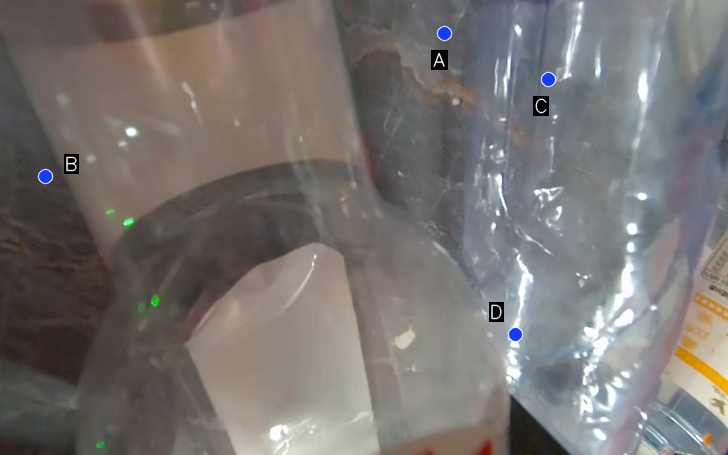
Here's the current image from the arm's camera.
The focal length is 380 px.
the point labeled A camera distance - 0.102m.
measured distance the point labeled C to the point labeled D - 0.060m.
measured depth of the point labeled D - 0.107m.
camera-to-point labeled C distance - 0.084m.
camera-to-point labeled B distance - 0.066m.
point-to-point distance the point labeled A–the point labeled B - 0.097m.
